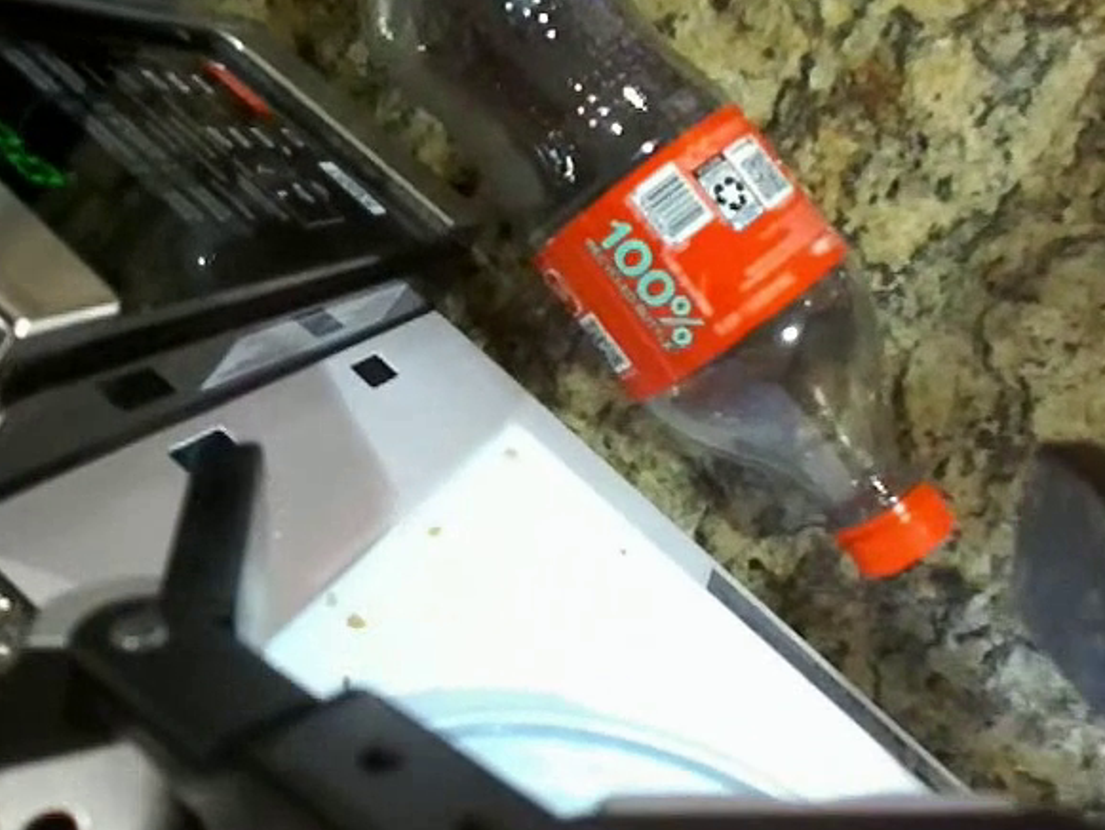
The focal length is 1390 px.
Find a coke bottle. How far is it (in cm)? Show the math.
Location: (697, 248)
Endpoints: (570, 318), (779, 155)
Size in the image = √((779 - 570)² + (318 - 155)²) = 265 px
Real size ≈ 7.1 cm
Depth = focal length × real size / size in the image = 1390 × 7.1 / 265 = 37.2 cm
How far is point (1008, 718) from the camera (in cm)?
42.5
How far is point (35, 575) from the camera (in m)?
0.195
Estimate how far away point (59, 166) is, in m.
0.239
